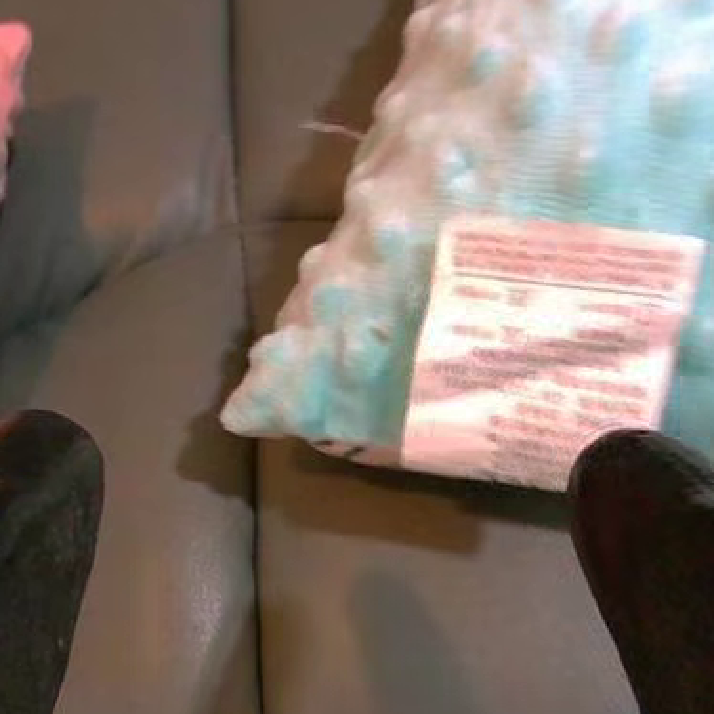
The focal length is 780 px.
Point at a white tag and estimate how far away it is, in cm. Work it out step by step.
Pixel: (546, 344)
Opposite edges: (529, 486), (572, 226)
Apparent size = sqrt((572 - 529)^2 + (486 - 226)^2) = 264 px
Real size: about 5.9 cm
Depth = focal length * real size / apparent size = 780 * 5.9 / 264 = 17.4 cm
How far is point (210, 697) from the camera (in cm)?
21.3
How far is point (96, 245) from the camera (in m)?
0.303
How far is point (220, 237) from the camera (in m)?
0.296
